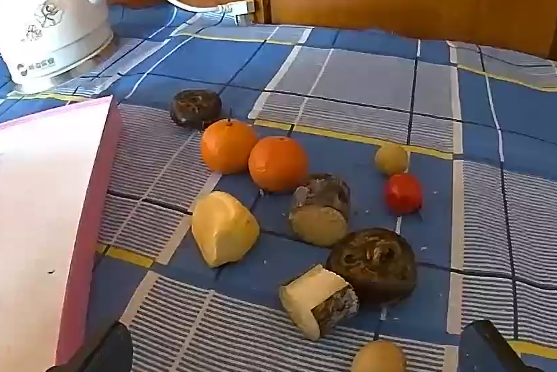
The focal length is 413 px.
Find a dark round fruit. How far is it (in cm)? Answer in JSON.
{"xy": [195, 108], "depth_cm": 32.3}
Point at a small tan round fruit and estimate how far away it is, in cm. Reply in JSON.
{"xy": [378, 367], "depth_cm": 17.1}
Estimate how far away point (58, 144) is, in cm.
32.7
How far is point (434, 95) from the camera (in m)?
0.37
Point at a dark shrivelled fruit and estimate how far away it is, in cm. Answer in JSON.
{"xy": [373, 266], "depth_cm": 21.1}
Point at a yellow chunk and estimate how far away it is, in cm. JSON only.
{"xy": [224, 228], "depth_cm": 22.4}
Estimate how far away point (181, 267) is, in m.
0.24
